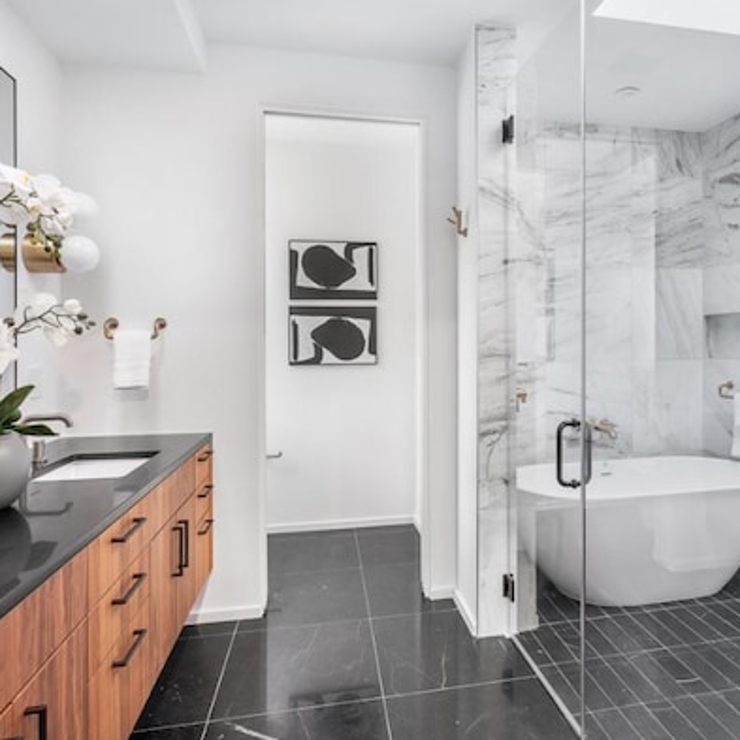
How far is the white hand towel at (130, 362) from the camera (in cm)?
248.0
